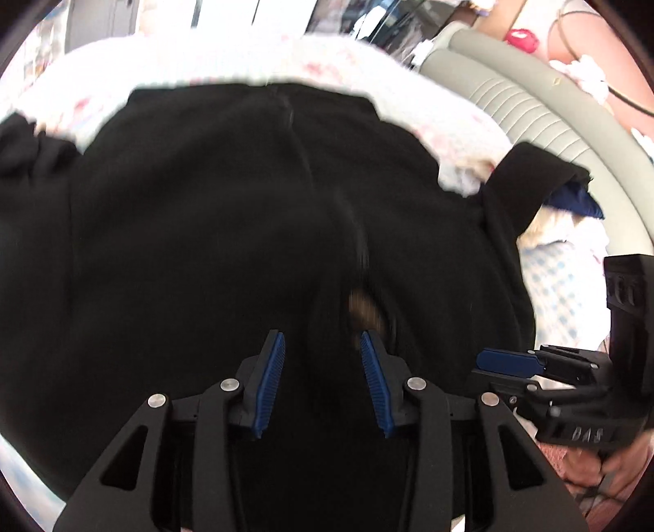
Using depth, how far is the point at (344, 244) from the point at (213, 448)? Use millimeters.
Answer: Around 176 mm
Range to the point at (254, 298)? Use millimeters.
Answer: Around 177 mm
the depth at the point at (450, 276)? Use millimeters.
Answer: Around 215 mm
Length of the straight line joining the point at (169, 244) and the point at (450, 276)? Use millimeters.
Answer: Around 247 mm
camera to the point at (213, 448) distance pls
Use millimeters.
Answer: Around 45 mm
